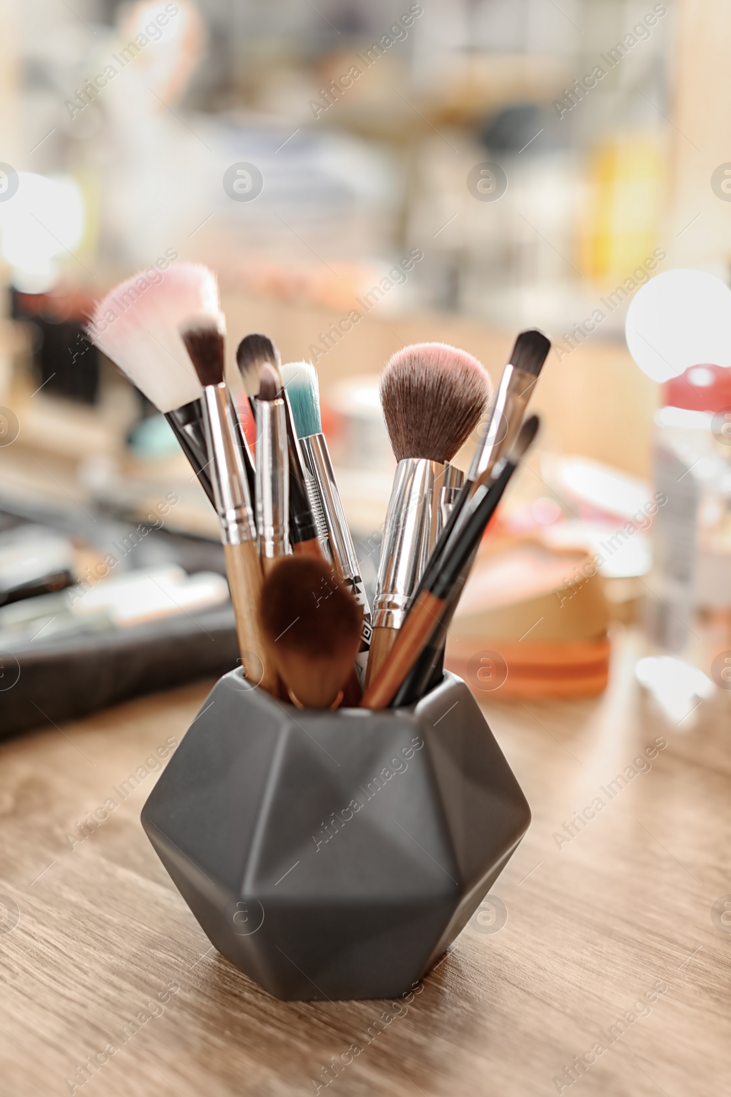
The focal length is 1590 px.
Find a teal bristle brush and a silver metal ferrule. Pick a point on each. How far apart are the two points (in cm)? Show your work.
Teal bristle brush: pixel (325, 487), depth ~ 48.5 cm
Silver metal ferrule: pixel (408, 536), depth ~ 47.7 cm
Offset in the image plane ~ 2.9 cm
Depth offset = 48.5 - 47.7 = 0.8 cm
Distance = sqrt(offset in the image plane**2 + depth offset**2) = sqrt(2.9**2 + 0.8**2) = 3.0 cm
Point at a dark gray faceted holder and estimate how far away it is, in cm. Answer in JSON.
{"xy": [336, 836], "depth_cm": 44.3}
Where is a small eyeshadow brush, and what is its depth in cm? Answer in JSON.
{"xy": [297, 473], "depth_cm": 47.4}
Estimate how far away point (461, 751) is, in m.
0.46
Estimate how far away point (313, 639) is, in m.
0.44
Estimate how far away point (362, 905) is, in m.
0.44
